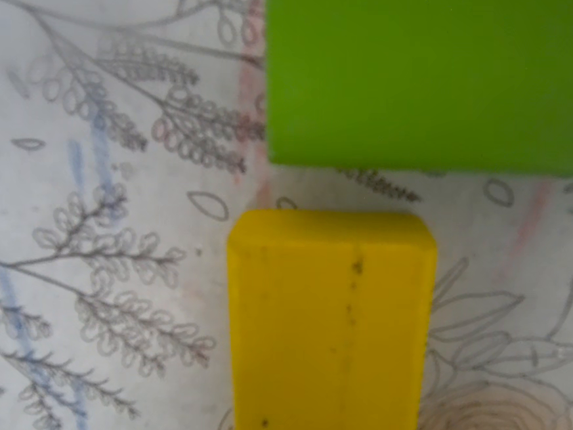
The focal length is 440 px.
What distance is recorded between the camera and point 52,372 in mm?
86

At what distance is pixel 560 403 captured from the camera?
0.261 feet

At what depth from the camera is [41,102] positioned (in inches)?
2.90

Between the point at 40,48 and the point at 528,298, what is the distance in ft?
0.288

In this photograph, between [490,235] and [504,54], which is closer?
[504,54]

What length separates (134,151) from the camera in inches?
2.92

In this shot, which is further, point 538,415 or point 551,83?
point 538,415

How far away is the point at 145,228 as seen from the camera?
3.05 inches

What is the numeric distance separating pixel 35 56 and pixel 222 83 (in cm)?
2.8

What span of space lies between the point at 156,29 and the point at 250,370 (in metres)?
0.049

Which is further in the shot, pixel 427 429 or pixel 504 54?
pixel 427 429

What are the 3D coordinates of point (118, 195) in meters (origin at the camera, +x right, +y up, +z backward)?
(-0.027, 0.002, -0.076)

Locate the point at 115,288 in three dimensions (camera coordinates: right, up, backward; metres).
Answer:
(-0.030, -0.013, -0.081)

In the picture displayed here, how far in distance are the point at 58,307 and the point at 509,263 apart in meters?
0.081

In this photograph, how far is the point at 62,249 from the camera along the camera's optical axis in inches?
3.14

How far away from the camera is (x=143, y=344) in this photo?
0.273ft

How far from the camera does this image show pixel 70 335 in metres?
0.084

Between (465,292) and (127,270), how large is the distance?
0.060 metres

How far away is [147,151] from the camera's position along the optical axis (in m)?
0.074

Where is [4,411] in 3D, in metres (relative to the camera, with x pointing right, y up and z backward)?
(-0.056, -0.037, -0.090)
